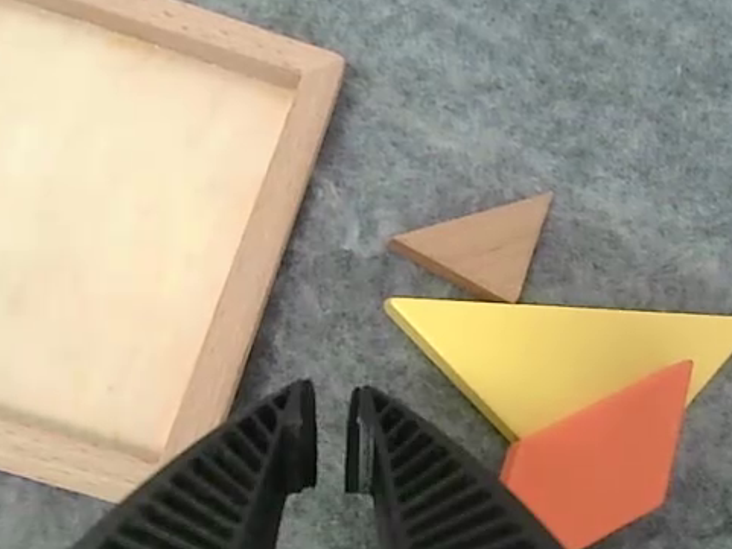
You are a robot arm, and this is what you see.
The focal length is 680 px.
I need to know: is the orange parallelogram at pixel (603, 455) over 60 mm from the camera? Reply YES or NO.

YES

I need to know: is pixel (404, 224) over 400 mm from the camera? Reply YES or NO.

NO

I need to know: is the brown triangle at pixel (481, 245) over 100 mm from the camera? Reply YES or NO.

YES

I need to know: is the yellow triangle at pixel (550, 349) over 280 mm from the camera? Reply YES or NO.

NO

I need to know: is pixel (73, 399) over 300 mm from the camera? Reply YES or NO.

NO

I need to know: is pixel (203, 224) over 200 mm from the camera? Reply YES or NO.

NO

